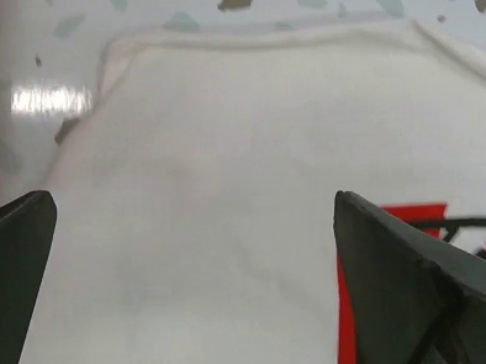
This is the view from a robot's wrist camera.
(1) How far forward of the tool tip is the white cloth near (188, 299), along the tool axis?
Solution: Approximately 2.4 centimetres.
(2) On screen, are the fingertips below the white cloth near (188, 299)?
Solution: No.
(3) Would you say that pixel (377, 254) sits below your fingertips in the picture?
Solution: Yes.
